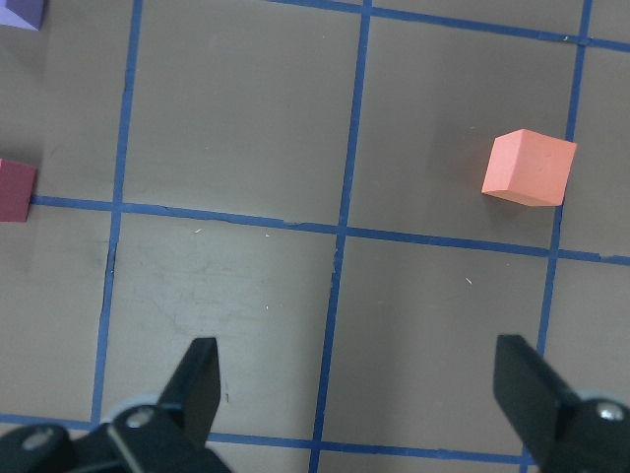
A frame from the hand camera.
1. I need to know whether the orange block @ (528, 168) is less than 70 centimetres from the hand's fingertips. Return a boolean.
true
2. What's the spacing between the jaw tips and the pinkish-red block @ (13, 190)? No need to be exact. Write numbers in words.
forty-four centimetres
